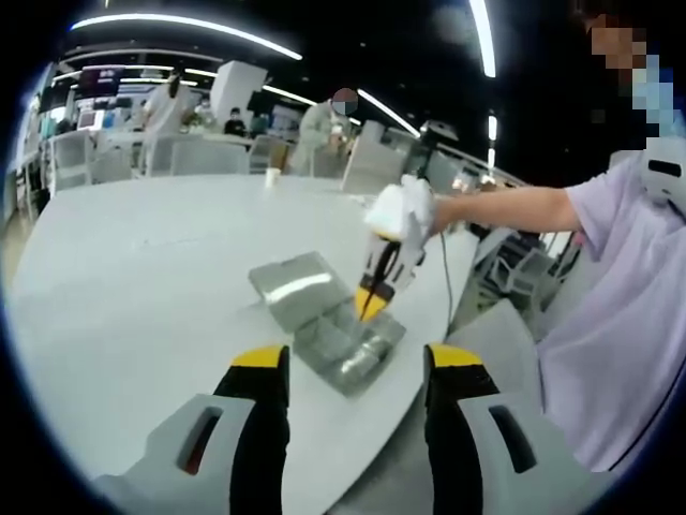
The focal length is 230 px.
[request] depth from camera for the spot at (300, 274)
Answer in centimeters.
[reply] 39.6
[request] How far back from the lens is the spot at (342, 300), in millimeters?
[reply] 392
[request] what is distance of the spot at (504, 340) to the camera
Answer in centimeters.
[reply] 29.7
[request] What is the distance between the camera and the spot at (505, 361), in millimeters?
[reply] 264
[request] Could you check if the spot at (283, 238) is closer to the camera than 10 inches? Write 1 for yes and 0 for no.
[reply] 0
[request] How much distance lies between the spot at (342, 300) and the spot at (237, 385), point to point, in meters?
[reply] 0.328
